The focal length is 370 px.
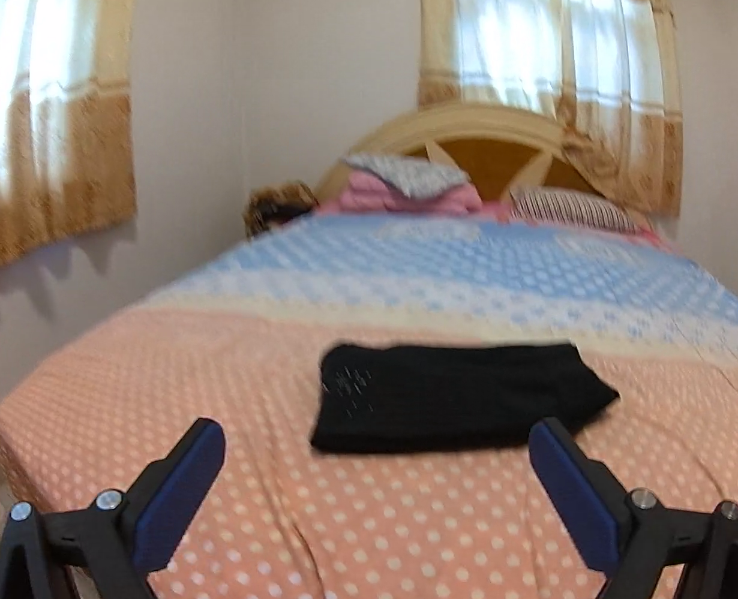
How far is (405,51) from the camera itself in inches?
65.00

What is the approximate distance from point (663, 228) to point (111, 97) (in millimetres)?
2726

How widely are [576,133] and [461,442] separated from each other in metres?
1.838

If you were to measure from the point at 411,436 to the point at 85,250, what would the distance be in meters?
1.415

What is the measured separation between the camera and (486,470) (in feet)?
0.925

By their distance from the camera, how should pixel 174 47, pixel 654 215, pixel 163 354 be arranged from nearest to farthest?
pixel 163 354, pixel 174 47, pixel 654 215

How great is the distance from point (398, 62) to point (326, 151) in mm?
655

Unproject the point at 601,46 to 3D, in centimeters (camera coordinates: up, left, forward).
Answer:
(137.1, -122.4, 130.9)

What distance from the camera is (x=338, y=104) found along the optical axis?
1834 mm

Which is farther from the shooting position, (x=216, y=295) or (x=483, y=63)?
(x=483, y=63)

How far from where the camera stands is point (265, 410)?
1.170 feet

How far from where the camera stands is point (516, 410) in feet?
1.061

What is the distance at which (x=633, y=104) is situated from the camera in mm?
1345

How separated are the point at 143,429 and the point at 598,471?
0.391 metres

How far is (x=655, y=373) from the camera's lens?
0.379m

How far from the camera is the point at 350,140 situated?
1883mm

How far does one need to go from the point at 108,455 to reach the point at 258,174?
6.698ft

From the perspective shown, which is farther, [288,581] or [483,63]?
[483,63]

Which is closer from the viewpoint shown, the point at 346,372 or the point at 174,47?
the point at 346,372

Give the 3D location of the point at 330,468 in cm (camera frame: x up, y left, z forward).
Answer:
(-14.5, 3.4, 29.0)

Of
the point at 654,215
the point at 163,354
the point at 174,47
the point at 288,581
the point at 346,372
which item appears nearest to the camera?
the point at 288,581

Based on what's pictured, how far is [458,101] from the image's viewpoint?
166.2cm

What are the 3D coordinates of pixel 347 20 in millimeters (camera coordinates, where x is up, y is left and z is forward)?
(1593, 126, 1643)
